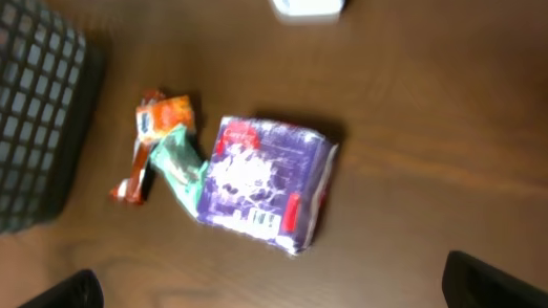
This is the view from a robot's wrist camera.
Which has the lower depth value, pixel 133,198 or pixel 278,201?

Pixel 278,201.

Depth reading at pixel 152,232, in centimeters?

46.7 cm.

Taking depth into account, what's the distance between pixel 304,15 and pixel 409,9, in centimeters?

12.8 cm.

From the camera, how far is pixel 436,200, in centimeters?

33.5 cm.

Pixel 152,232 from pixel 133,198, distance, in centimeters?

5.4 cm.

